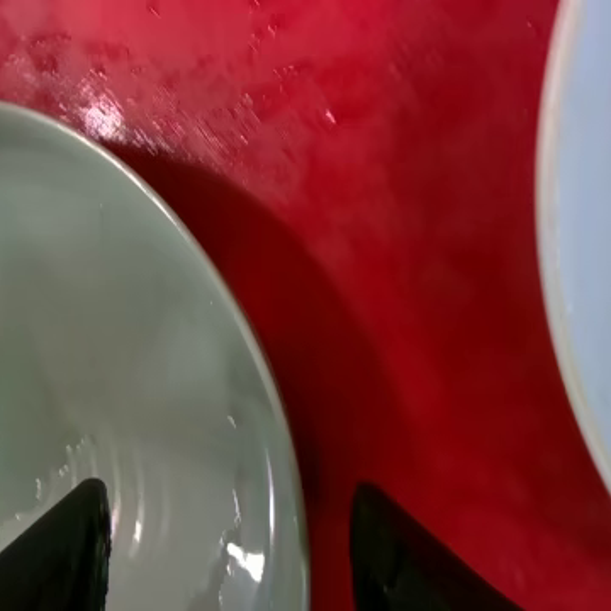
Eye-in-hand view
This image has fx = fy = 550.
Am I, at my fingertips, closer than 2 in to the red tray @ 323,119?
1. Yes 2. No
2. No
